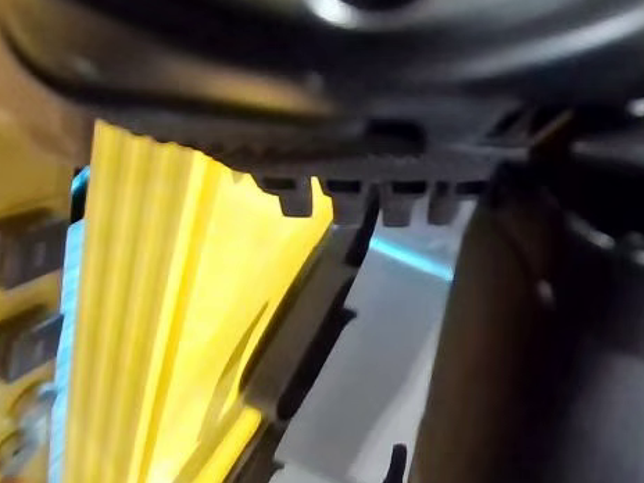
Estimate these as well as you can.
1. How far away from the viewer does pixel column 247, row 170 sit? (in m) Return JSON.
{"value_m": 0.085}
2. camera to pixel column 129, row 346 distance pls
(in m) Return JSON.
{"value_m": 0.207}
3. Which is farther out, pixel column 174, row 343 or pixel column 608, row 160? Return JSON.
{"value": "pixel column 174, row 343"}
